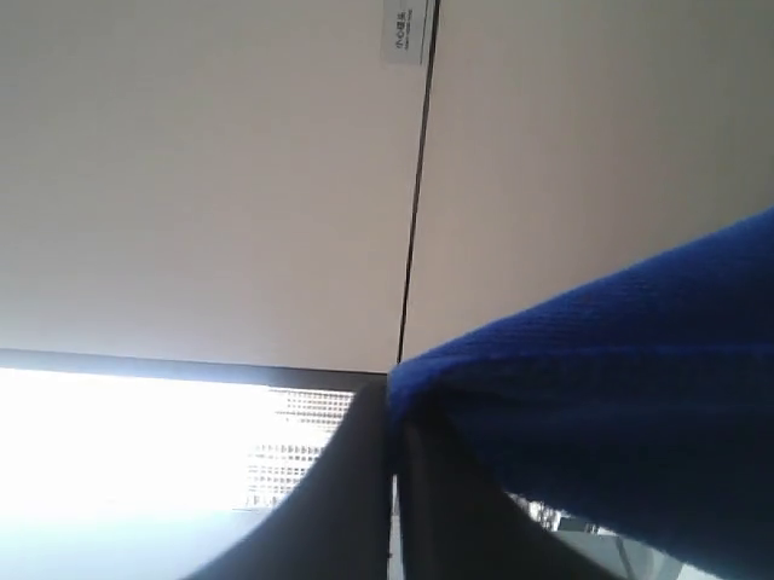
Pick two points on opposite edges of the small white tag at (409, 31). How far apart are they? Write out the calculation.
Actual size ≈ 5.9 cm
Opposite edges: (384, 31), (428, 32)
Size in pixels = √((428 - 384)² + (32 - 31)²) = 44 px
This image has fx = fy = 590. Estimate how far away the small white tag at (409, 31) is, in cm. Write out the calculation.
Depth = focal length · actual size / size in pixels = 590 · 5.9 / 44 = 79.1 cm
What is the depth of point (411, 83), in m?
0.83
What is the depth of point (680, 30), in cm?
78.3
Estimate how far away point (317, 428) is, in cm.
130.6
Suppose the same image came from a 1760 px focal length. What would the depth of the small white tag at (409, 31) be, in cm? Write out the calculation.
Depth = focal length · actual size / size in pixels = 1760 · 5.9 / 44 = 236.0 cm
